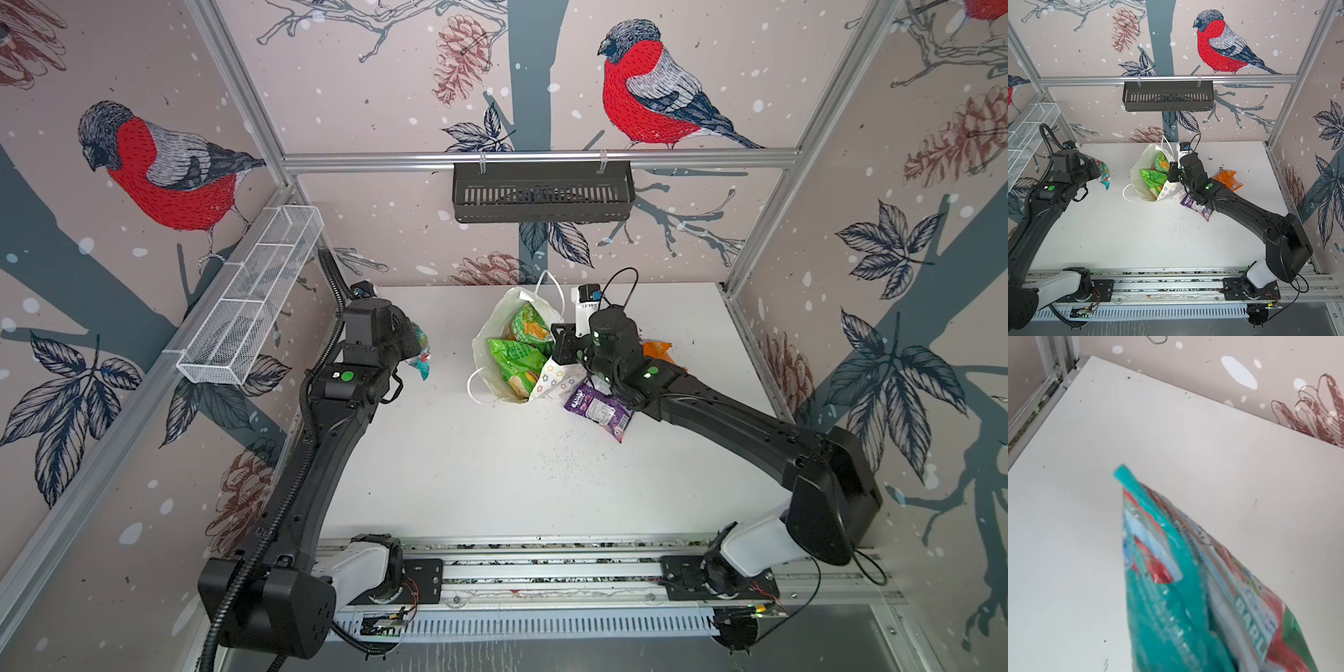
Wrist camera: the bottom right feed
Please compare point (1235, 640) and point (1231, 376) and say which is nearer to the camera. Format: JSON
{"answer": "point (1235, 640)"}
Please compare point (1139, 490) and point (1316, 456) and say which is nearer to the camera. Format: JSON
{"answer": "point (1139, 490)"}
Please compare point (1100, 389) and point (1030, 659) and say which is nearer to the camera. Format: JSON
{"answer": "point (1030, 659)"}
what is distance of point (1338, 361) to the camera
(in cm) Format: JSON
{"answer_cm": 43.6}
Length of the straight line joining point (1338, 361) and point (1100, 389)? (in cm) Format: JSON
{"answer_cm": 33.9}
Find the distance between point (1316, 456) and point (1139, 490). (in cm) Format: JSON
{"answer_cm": 46.4}
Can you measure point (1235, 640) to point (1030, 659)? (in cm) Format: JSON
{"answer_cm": 31.7}
